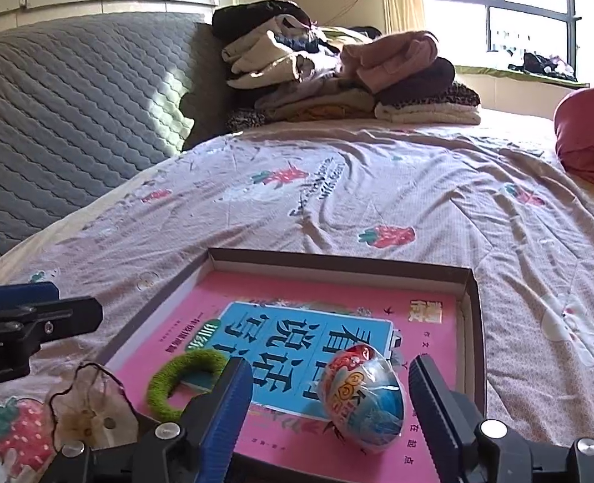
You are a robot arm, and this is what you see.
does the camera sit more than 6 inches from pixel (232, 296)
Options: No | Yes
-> Yes
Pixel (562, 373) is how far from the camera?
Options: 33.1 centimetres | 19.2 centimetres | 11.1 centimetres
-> 19.2 centimetres
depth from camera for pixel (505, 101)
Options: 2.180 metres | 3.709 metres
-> 2.180 metres
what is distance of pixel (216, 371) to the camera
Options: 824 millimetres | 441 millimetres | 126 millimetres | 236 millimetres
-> 236 millimetres
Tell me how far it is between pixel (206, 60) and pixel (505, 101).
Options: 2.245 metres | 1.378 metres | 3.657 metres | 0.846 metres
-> 2.245 metres
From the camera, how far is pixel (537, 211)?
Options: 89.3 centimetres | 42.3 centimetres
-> 42.3 centimetres
